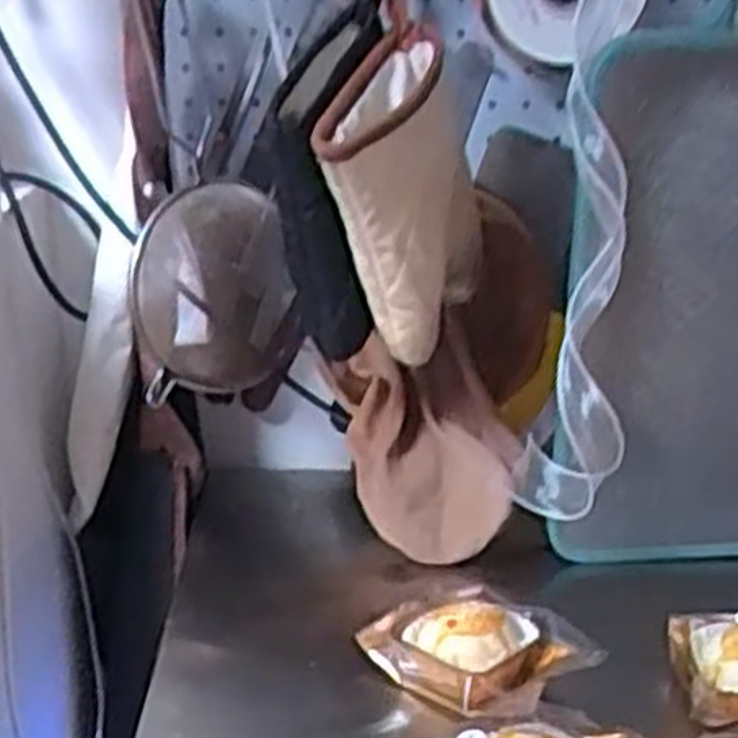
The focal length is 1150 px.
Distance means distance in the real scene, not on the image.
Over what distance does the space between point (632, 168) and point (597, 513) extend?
0.781 feet

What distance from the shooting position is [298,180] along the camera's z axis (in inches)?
26.92

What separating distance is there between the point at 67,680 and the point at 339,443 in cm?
29.3

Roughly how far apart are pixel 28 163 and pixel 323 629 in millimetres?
424

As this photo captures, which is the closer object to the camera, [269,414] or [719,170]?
[719,170]

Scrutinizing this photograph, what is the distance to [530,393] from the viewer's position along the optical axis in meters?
0.931

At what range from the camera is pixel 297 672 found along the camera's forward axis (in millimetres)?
896

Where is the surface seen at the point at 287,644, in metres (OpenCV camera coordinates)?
(-0.065, 0.218, 0.902)

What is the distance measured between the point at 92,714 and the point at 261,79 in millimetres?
527

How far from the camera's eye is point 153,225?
2.606 ft

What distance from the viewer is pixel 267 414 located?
0.956 meters

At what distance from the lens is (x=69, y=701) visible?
35.97 inches

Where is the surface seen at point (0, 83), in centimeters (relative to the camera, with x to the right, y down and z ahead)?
(-26.5, -20.5, 83.4)

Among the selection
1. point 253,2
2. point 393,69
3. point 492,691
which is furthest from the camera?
point 253,2

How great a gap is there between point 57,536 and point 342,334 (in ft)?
1.051

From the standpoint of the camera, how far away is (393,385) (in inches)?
33.13

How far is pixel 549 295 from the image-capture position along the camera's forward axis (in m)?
0.891

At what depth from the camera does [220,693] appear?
2.910ft

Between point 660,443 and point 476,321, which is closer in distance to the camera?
point 660,443

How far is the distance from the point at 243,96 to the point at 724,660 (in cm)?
52.5

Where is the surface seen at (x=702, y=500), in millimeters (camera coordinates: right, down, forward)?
(225, 89, 773)

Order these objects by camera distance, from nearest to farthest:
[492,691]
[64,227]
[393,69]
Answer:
[492,691] → [393,69] → [64,227]

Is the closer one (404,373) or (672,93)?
(672,93)
